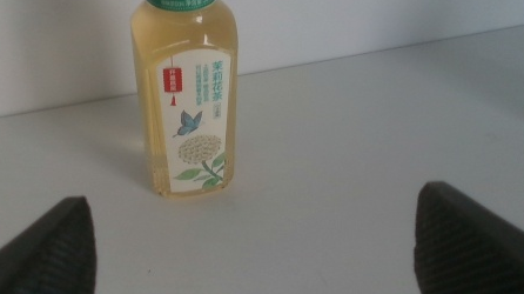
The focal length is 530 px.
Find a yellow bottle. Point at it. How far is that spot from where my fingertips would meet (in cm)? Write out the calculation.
Where the fingertips would meet: at (263, 223), depth ≈ 11.9 cm
Yellow bottle: at (186, 57), depth ≈ 29.1 cm
Ahead = object depth - fingertip depth = 29.1 - 11.9 = 17.2 cm
Right of the fingertips ≈ -3.7 cm
Down from the fingertips ≈ -5.0 cm
Straight-line distance = √(ahead² + right² + down²) = √(17.2² + (-3.7)² + (-5.0)²) = 18.3 cm
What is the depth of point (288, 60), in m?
0.495
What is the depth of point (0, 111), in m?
0.430
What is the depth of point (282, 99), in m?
0.459
